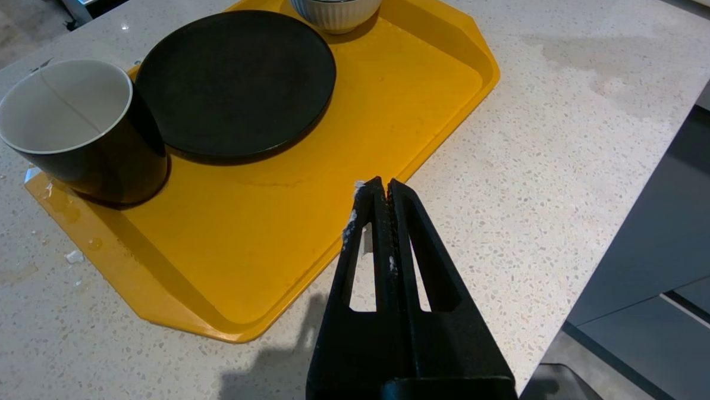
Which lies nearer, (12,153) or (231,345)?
(231,345)

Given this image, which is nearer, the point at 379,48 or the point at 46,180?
the point at 46,180

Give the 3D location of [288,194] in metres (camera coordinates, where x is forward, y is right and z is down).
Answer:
(0.353, -0.061, -0.004)

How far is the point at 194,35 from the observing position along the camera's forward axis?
42.7 cm

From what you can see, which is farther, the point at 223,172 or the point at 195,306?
the point at 223,172

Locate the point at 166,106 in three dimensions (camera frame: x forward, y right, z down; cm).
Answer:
(38.2, -18.7, -9.2)

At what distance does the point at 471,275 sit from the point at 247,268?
18.5 cm

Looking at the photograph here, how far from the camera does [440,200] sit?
0.354 meters

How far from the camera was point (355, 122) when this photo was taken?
394 mm

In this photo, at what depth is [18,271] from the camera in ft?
1.025

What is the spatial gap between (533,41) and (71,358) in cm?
55.2

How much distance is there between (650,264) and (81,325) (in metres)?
0.867

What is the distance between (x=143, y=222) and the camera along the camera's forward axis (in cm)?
33.7

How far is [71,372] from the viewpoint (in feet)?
0.906

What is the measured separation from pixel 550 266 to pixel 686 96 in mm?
275

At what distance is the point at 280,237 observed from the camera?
1.090 ft

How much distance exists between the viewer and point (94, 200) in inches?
12.63

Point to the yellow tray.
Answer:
(277,228)
